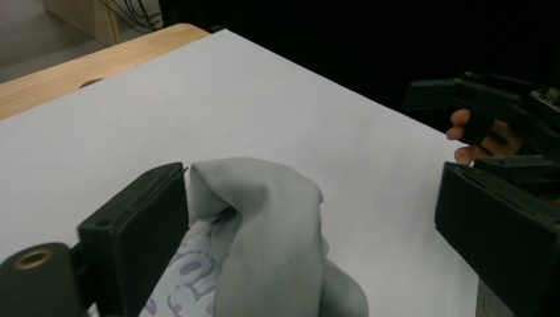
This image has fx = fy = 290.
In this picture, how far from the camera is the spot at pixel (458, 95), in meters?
0.232 meters
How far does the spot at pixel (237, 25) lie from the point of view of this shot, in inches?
32.0 inches
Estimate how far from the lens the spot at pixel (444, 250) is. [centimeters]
29.3 centimeters
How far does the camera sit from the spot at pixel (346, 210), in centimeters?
30.6 centimeters
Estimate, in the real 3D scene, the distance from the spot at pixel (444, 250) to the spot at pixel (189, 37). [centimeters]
48.9 centimeters
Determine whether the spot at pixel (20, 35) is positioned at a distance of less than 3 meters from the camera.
yep
